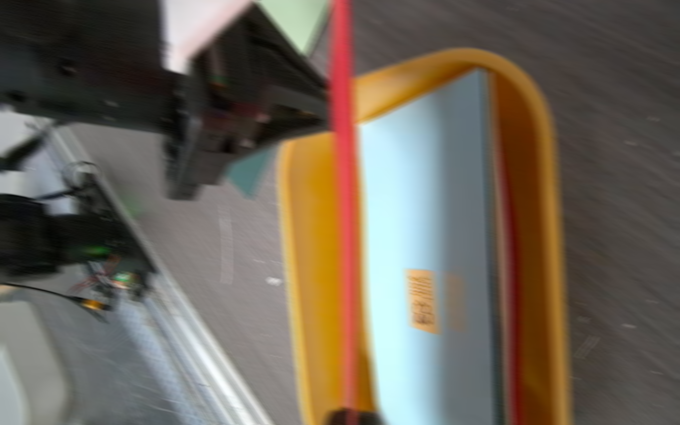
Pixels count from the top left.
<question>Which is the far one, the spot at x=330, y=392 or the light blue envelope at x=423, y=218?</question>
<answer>The spot at x=330, y=392.</answer>
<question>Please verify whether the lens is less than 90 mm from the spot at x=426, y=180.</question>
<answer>No.</answer>
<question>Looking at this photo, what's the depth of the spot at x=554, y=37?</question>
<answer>201 mm.</answer>
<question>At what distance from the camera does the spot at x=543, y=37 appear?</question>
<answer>204 mm.</answer>
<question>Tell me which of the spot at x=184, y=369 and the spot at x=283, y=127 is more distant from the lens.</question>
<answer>The spot at x=184, y=369.</answer>
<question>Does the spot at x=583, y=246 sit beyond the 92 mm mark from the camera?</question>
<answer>Yes.</answer>
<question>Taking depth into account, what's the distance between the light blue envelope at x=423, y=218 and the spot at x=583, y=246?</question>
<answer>98 mm.</answer>
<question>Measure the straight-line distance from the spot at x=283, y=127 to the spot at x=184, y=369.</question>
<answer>375 mm.</answer>
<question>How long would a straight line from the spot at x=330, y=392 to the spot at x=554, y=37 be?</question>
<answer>259 mm.</answer>
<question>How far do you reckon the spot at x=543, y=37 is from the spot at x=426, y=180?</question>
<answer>110 mm.</answer>
